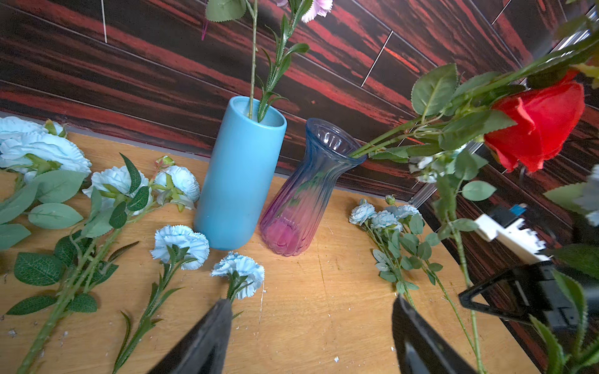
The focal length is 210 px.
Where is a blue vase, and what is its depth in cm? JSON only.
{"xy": [244, 157], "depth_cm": 25.0}
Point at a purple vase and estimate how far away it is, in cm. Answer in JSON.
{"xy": [290, 221], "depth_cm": 34.2}
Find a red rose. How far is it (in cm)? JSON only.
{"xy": [546, 112], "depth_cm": 15.4}
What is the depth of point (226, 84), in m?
0.402
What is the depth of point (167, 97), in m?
0.390
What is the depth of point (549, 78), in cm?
16.1
